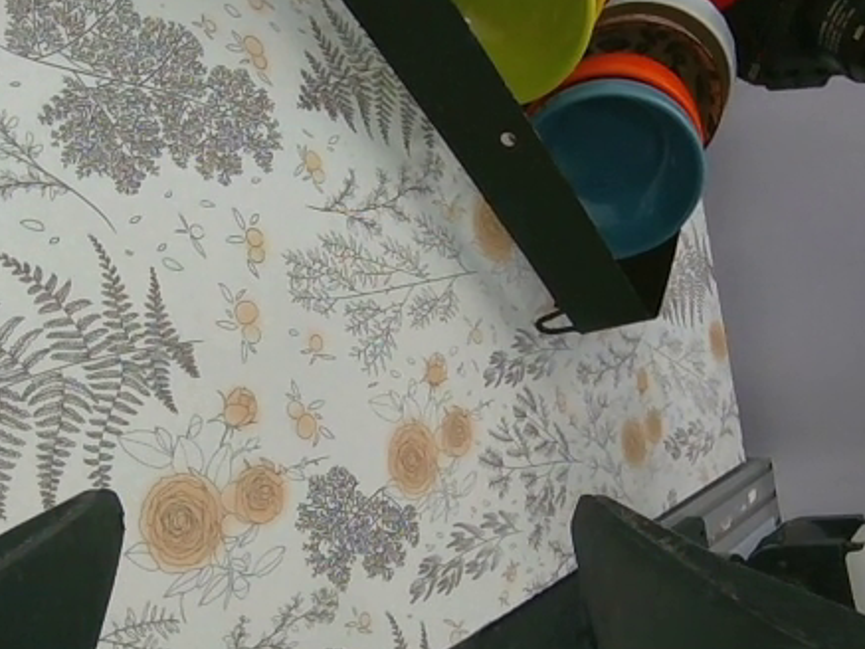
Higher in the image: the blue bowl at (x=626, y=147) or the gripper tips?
the blue bowl at (x=626, y=147)
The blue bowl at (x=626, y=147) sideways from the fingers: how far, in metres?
right by 0.159
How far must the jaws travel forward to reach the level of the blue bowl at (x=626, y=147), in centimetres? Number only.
32.9
